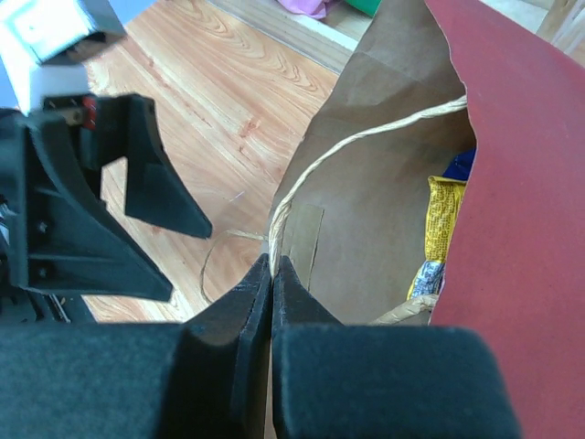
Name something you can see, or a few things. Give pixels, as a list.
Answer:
- string handle (388, 126)

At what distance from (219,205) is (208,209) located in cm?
1.4

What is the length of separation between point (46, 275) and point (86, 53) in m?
0.133

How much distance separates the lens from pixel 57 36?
0.605ft

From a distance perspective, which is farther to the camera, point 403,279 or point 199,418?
point 403,279

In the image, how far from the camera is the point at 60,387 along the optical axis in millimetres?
30

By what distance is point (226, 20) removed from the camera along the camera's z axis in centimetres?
54.2

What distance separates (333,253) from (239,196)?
0.488ft

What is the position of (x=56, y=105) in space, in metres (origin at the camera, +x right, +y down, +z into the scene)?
(-0.137, -0.065, 0.206)

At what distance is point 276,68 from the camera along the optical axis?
1.606 feet

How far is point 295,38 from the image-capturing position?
473mm

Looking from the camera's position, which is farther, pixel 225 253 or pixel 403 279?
pixel 225 253

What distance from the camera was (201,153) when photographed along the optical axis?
45.8 cm

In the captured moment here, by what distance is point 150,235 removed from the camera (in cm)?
42.5

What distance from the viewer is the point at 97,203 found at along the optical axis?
0.650 ft

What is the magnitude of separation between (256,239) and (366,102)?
194mm

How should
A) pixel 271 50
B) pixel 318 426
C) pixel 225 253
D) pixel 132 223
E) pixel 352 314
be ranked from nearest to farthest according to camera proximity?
1. pixel 318 426
2. pixel 352 314
3. pixel 225 253
4. pixel 132 223
5. pixel 271 50

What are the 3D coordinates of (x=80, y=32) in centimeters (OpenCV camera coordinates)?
(-11.0, -9.7, 18.4)
